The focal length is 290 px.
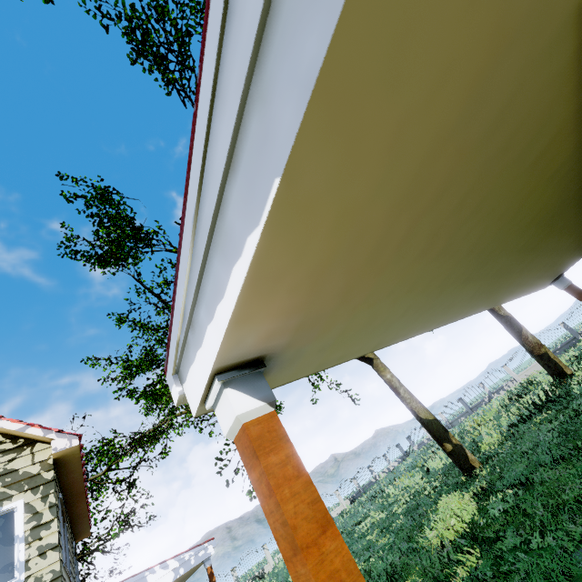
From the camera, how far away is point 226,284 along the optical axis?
0.84m

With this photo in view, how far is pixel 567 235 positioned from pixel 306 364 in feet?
9.27

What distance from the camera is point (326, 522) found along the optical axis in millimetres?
842

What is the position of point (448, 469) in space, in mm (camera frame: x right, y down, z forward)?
(8014, 9077, 14781)

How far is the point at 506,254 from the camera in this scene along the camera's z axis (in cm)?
196

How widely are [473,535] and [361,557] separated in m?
6.90

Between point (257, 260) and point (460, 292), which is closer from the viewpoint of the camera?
point (257, 260)

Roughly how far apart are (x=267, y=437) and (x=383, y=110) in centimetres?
97

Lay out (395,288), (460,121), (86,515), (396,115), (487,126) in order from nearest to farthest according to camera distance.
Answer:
(396,115), (460,121), (487,126), (395,288), (86,515)

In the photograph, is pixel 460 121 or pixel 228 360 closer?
pixel 460 121

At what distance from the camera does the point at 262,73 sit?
2.00 feet

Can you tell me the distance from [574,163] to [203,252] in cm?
181

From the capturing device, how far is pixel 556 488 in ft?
18.9

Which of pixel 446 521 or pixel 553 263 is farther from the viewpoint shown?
pixel 446 521

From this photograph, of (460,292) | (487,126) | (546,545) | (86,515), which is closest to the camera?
(487,126)

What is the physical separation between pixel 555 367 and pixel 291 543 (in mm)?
20305

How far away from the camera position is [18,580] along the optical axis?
5215 mm

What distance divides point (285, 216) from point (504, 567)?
7.28 meters

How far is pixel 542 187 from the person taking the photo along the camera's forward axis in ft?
4.70

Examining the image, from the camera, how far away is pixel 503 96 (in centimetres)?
79

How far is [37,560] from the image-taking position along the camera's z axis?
547cm

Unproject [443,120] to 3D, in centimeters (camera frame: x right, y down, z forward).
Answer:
(38, -43, 73)

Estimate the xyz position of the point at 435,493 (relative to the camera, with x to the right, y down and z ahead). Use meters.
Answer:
(6.41, 9.00, 12.95)
